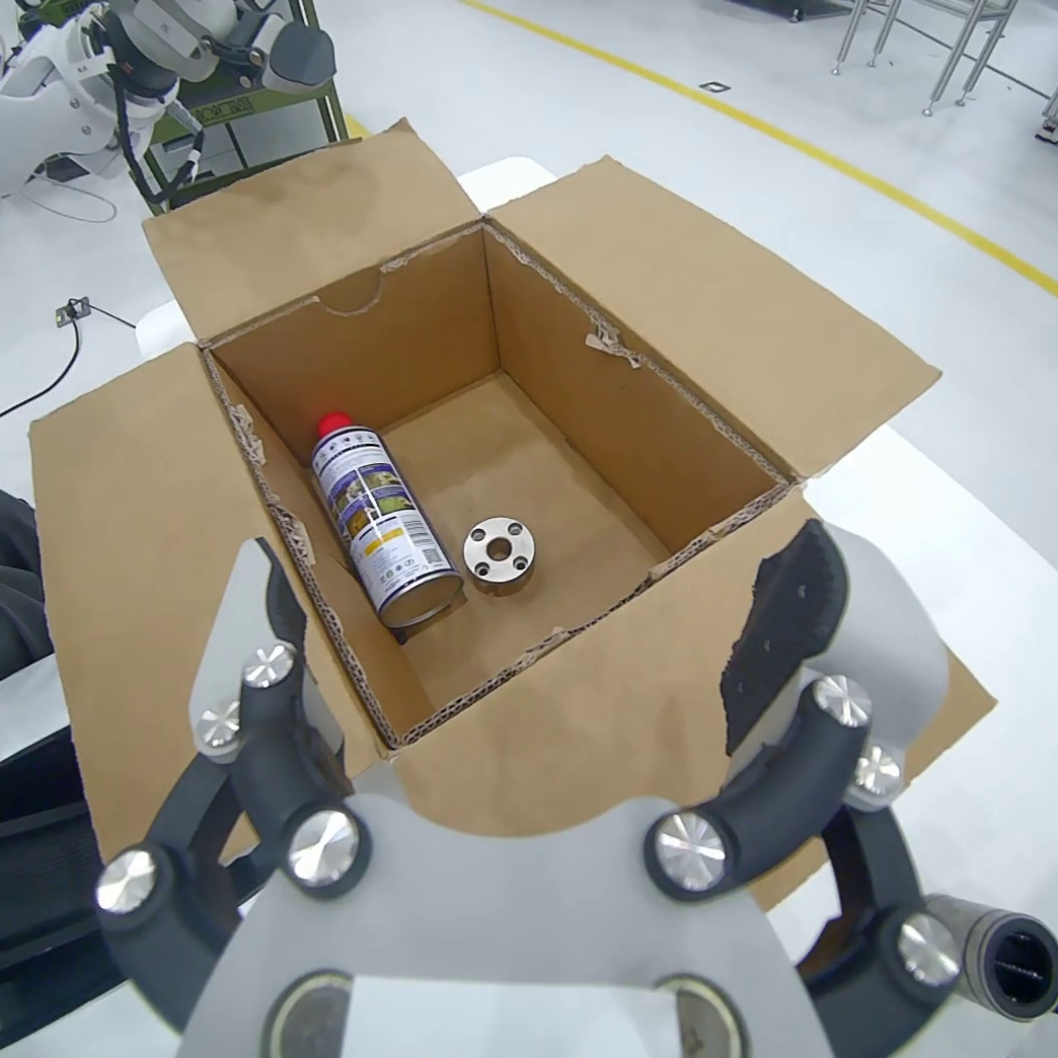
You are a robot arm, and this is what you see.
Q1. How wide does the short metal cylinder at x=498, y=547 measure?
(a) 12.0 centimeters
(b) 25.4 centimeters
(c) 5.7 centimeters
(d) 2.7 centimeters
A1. c

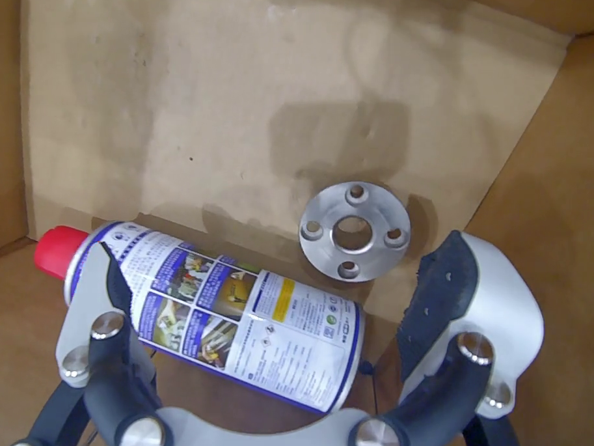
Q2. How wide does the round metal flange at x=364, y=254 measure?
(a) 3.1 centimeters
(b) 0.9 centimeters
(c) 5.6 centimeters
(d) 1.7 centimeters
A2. c

